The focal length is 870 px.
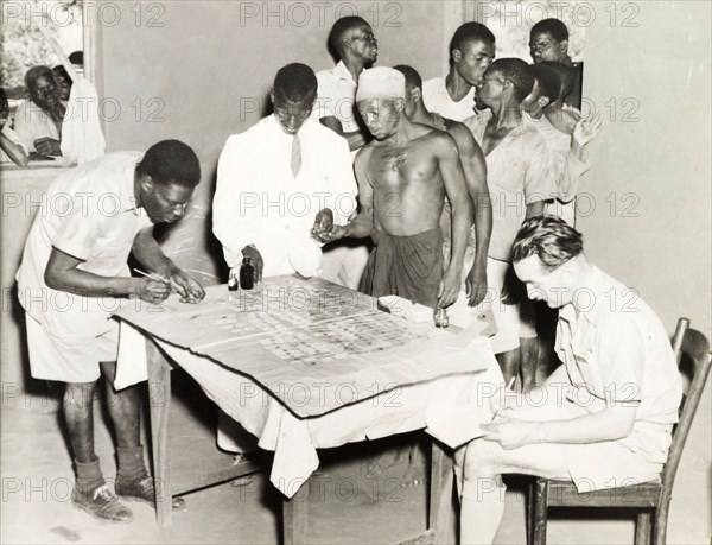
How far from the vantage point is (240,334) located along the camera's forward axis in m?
3.60

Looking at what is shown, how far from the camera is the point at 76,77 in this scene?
18.2ft

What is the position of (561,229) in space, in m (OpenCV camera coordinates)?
(0.75, -0.16, 3.17)

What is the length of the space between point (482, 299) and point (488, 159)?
960 millimetres

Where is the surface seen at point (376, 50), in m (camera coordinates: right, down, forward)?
(0.15, -1.62, 6.35)

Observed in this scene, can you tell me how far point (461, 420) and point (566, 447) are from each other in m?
0.42

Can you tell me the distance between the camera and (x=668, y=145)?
4.76m

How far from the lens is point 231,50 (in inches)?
242

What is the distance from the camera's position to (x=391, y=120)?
469cm

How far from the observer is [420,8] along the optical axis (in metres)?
6.97

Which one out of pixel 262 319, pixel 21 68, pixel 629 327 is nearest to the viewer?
pixel 629 327

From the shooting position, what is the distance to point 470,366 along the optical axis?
129 inches

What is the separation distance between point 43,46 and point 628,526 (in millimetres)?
4424

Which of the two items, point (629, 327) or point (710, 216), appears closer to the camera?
point (629, 327)

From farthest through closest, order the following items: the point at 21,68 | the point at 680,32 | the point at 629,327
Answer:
the point at 21,68
the point at 680,32
the point at 629,327

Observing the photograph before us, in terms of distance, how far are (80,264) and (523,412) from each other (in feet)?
7.10

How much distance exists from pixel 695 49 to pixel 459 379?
242 centimetres

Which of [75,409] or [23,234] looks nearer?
[75,409]

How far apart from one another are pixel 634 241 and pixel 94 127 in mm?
3465

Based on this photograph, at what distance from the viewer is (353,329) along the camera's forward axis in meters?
3.64

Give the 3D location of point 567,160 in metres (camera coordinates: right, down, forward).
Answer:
(1.31, -0.69, 5.37)

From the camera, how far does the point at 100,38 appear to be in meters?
5.60
